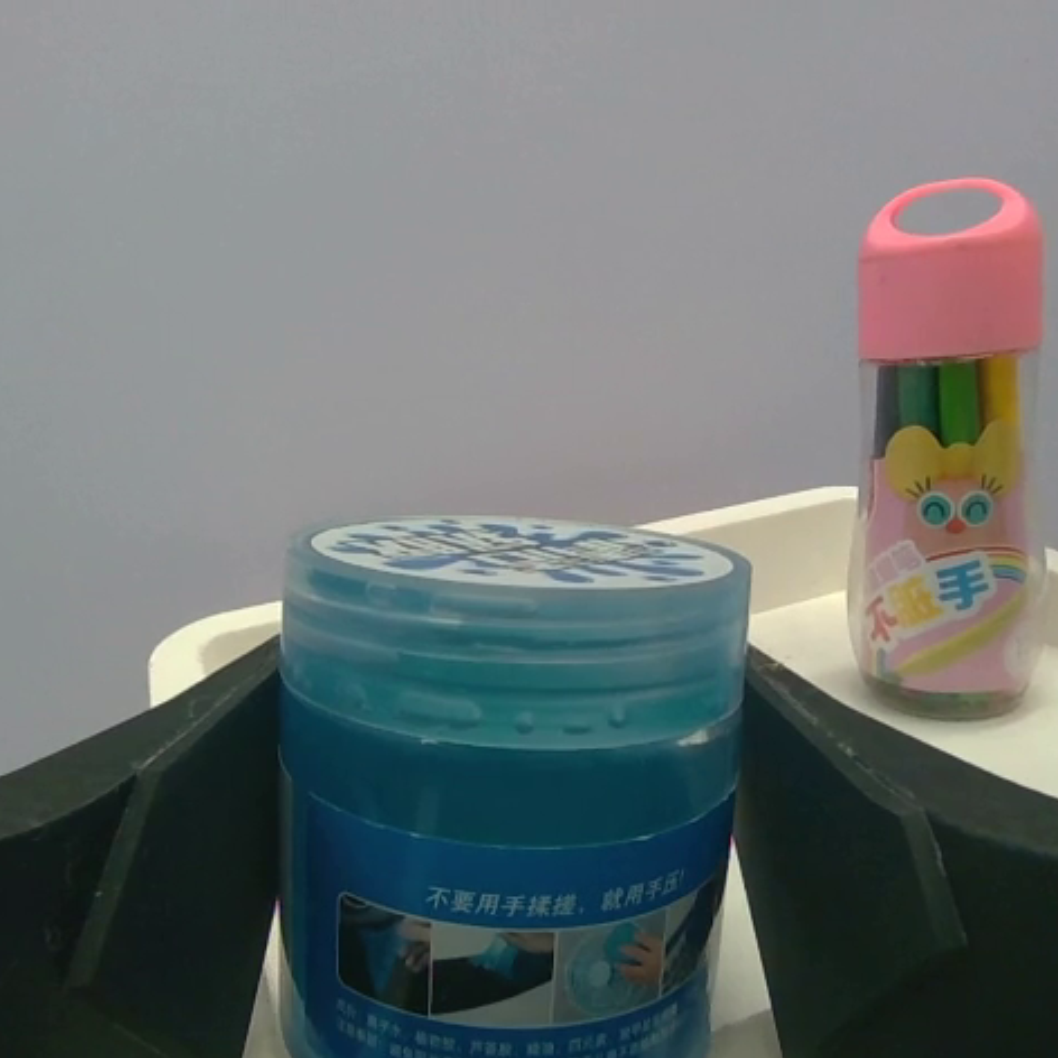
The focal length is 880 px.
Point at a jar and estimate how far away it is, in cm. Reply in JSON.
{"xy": [951, 449], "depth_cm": 21.5}
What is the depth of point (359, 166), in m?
0.281
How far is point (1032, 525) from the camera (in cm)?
22.2
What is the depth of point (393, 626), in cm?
10.1
